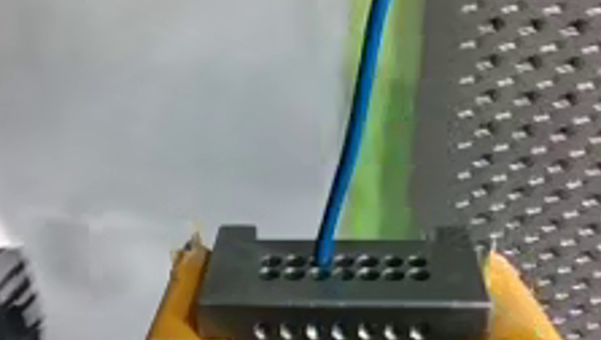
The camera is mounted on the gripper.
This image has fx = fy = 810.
Between the spot at pixel (x=214, y=171) and the spot at pixel (x=481, y=28), the lens is nearest to the spot at pixel (x=481, y=28).
Seen from the camera, the spot at pixel (x=157, y=90) lies at a depth of 50.3 centimetres.
Between the spot at pixel (x=141, y=325) and the spot at pixel (x=386, y=133), the greater distance from the camera belongs to the spot at pixel (x=141, y=325).
The range from the camera to the spot at pixel (x=273, y=6) is 44.1 centimetres.
In camera coordinates, the spot at pixel (x=66, y=133) has a depth of 55.1 centimetres.
Measured in 3D, the distance from the spot at pixel (x=386, y=133) to the spot at pixel (x=141, y=325) is 27.8 centimetres.
From the spot at pixel (x=66, y=133) to the spot at pixel (x=481, y=28) it is 29.0 centimetres.
